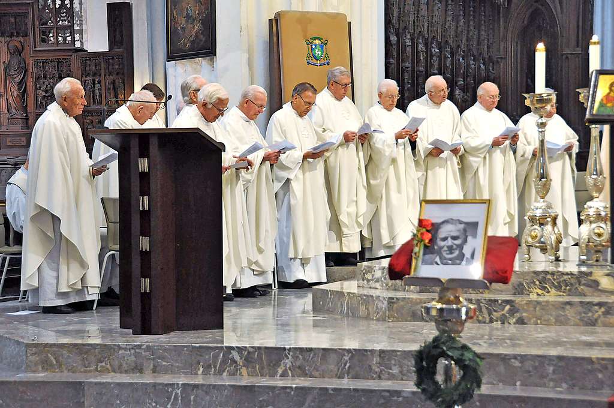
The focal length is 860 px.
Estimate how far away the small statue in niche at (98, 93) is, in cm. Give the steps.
Edge pixels: (97, 78), (97, 105)
Actual span: about 37.5 cm
Apparent span = 105 - 78 = 27 px
Distance = focal length * actual span / apparent span = 860 * 37.5 / 27 = 1194.4 cm
